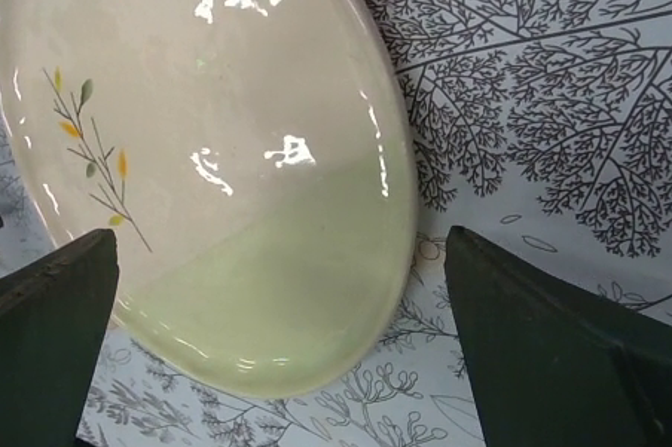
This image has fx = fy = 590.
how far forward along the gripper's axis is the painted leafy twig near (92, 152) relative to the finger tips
8.5 centimeters.
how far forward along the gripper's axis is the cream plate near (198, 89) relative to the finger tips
6.7 centimeters.
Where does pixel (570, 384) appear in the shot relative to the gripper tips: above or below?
Below.
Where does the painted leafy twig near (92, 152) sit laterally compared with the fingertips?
Left 8.2 centimeters.
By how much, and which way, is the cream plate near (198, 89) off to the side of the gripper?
Left 2.9 centimeters.
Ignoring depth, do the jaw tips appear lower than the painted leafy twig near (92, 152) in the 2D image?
Yes.
